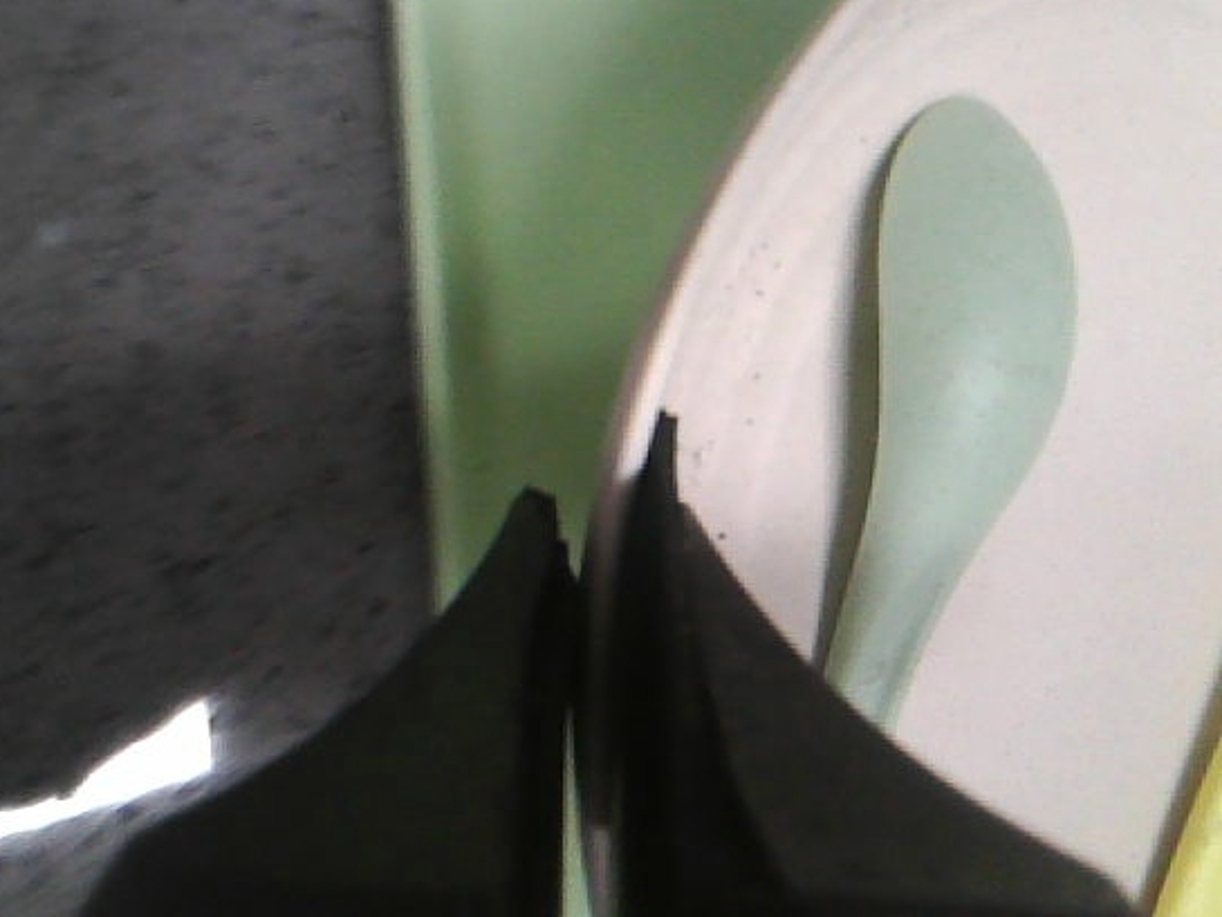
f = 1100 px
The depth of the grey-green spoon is seven inches.
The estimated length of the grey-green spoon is three inches.
